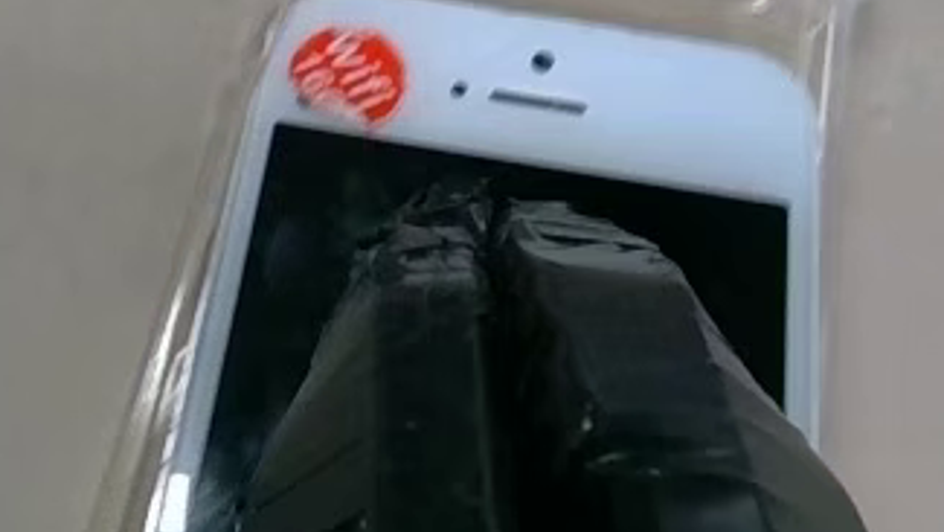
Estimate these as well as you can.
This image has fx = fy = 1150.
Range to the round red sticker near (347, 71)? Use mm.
about 123mm
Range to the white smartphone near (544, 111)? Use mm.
about 120mm
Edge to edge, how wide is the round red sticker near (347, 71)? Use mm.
about 12mm
